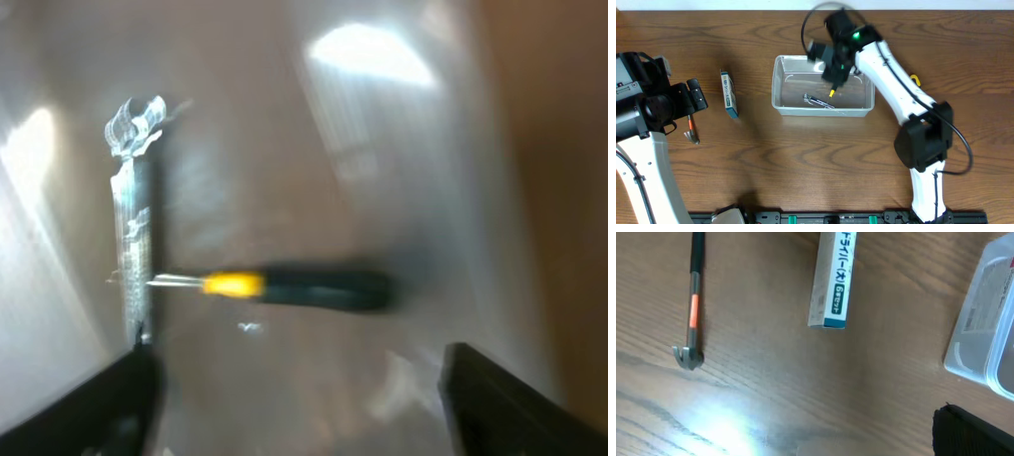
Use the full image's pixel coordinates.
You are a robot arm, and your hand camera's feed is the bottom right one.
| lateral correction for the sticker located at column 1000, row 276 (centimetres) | right: 23.3 |
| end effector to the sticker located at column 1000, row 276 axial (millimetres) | 242 |
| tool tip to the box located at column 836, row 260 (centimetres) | 22.9 |
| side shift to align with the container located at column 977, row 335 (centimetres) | right: 20.7 |
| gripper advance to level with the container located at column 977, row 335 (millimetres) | 211 |
